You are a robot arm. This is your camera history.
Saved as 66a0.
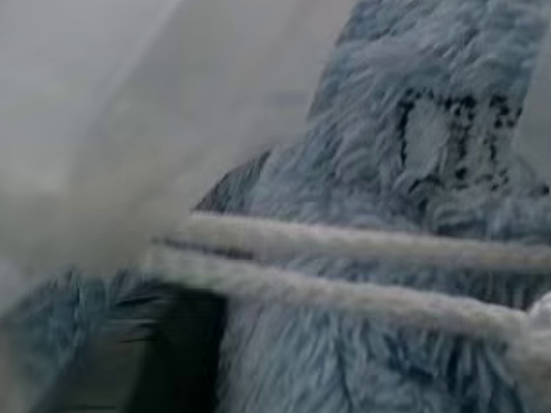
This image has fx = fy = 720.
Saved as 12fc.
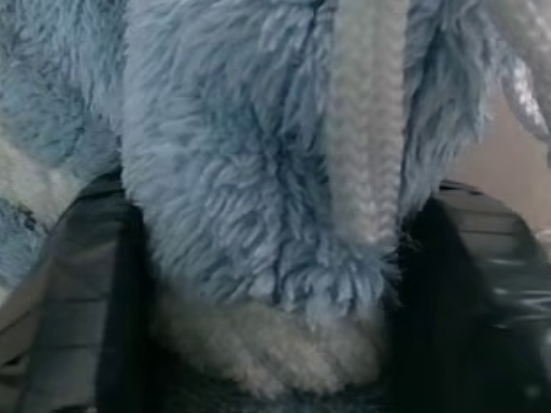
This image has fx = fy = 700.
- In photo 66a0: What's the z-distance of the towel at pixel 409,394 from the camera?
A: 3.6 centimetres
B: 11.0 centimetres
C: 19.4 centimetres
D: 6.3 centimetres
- D
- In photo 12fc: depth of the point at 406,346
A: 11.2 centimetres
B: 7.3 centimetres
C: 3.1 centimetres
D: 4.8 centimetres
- B
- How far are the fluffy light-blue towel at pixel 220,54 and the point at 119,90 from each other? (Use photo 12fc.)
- 2.3 centimetres
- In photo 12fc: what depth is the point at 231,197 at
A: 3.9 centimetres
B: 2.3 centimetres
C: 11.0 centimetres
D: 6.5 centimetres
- D
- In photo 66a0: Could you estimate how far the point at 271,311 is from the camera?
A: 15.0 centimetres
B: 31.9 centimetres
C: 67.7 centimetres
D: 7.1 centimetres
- D
